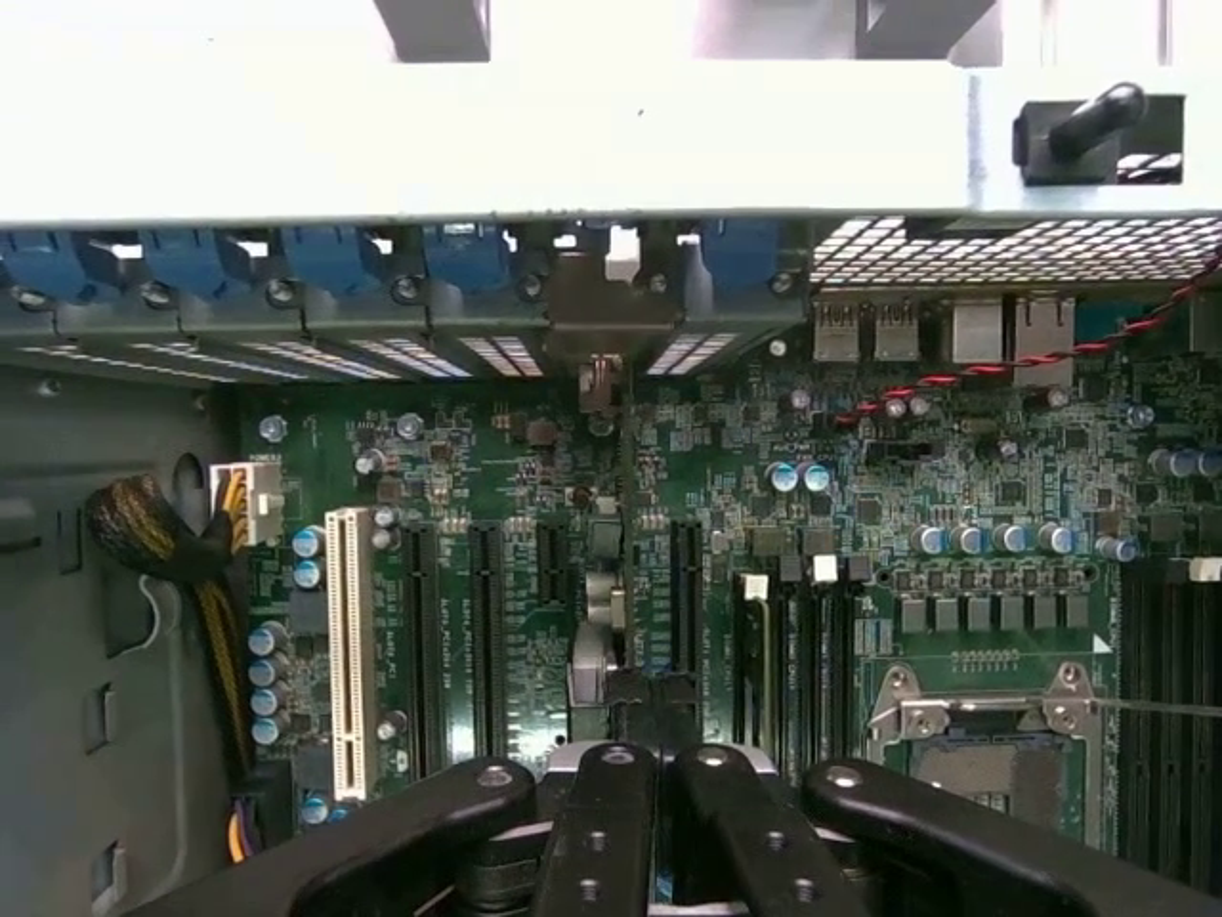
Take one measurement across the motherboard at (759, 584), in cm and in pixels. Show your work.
Physical size ≈ 27.5 cm
Opposite edges: (251, 570), (1125, 595)
Size in pixels = sqrt((1125 - 251)^2 + (595 - 570)^2) = 874 px
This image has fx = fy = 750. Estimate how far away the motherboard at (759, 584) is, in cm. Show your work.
Distance = focal length * physical size / size in pixels = 750 * 27.5 / 874 = 23.6 cm
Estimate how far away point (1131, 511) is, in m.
0.236
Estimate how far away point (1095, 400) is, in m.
0.235
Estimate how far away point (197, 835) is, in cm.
21.3
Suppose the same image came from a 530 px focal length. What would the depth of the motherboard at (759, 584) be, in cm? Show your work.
Distance = focal length * physical size / size in pixels = 530 * 27.5 / 874 = 16.7 cm
